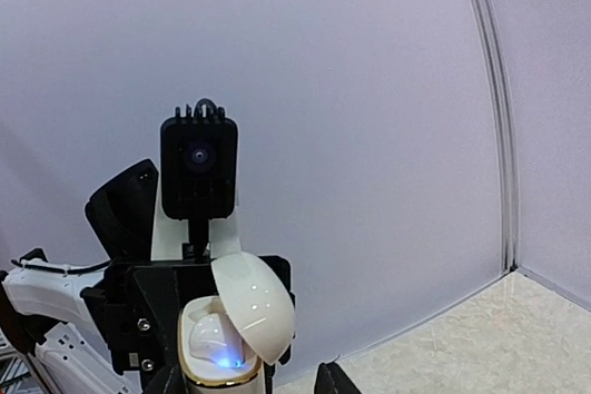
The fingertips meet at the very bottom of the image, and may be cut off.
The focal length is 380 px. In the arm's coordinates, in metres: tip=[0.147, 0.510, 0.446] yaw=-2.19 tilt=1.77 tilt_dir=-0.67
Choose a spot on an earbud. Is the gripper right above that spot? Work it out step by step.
Earbud: pixel (216, 343)
Going straight down, the gripper lands at: (248, 382)
Error right in the image ≈ -0.005 m
Error up in the image ≈ 0.002 m
Image right, in the arm's axes = (cos(yaw), sin(yaw)) = (cos(-2.19), sin(-2.19)) = (-0.580, -0.814)
Image up, in the arm's axes = (-sin(yaw), cos(yaw)) = (0.814, -0.580)
Move = error right · image right + error up · image up = -0.005 · (-0.580, -0.814) + 0.002 · (0.814, -0.580) = (0.005, 0.003) m
New position = tip + move = (0.147, 0.510) + (0.005, 0.003) = (0.152, 0.513) m
Distance to move = √(0.005² + 0.003²) = 0.006 m
Lined up (within 0.02 m)? 0.006 < 0.02, so yes
